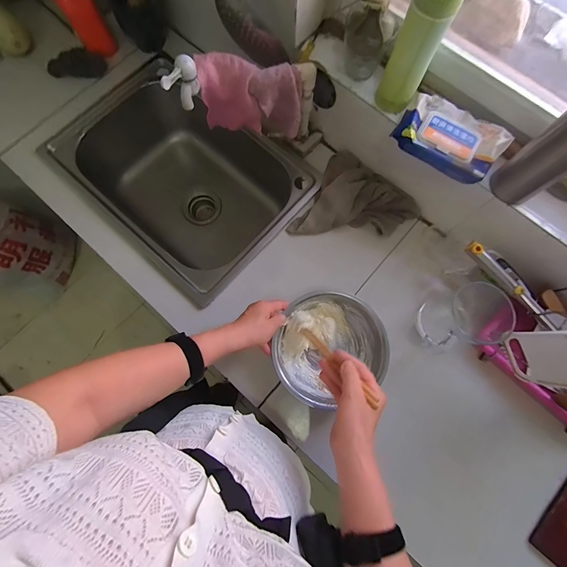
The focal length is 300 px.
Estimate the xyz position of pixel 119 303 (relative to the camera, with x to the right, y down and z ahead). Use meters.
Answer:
(-0.783, 0.096, 1.455)

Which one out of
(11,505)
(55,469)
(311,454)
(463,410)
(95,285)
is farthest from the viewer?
(95,285)

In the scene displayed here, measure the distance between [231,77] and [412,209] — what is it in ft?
1.456

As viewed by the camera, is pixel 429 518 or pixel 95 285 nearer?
pixel 429 518

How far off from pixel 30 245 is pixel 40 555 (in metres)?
1.438

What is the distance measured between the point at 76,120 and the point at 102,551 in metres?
0.852

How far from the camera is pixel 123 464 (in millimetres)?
229

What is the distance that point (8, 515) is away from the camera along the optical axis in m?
0.170

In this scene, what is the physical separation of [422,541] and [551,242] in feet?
1.972

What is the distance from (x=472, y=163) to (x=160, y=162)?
783 mm

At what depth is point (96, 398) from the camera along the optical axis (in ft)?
1.048

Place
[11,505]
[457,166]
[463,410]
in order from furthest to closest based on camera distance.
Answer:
[463,410], [457,166], [11,505]

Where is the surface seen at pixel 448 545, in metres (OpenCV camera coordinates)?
(0.309, 0.489, 0.569)

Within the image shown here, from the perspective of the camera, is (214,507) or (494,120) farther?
(494,120)

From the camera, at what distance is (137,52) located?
2.594ft

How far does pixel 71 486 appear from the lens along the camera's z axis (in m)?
0.202

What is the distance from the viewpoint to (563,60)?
0.564m

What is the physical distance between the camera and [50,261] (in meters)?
1.312

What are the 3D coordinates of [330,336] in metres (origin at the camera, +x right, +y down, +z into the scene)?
(0.091, 0.103, 0.585)

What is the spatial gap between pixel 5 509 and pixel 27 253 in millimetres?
1381

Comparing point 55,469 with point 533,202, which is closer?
point 55,469

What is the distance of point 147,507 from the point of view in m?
0.211

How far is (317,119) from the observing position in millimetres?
697
